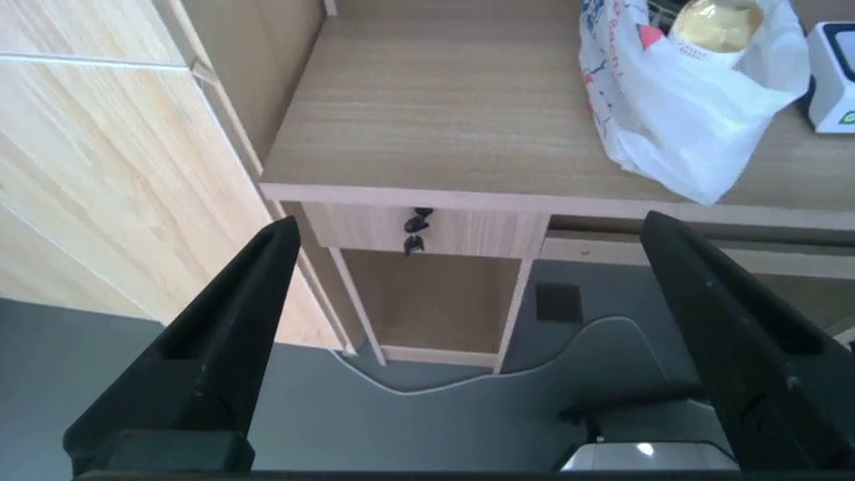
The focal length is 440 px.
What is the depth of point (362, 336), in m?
1.09
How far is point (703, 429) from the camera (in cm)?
95.0
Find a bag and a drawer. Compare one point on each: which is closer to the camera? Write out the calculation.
Bag: at (684, 108), depth ≈ 37.8 cm
Drawer: at (468, 233), depth ≈ 53.1 cm
Compare the depths: 37.8 < 53.1
Closer: bag
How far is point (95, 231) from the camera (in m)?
0.69
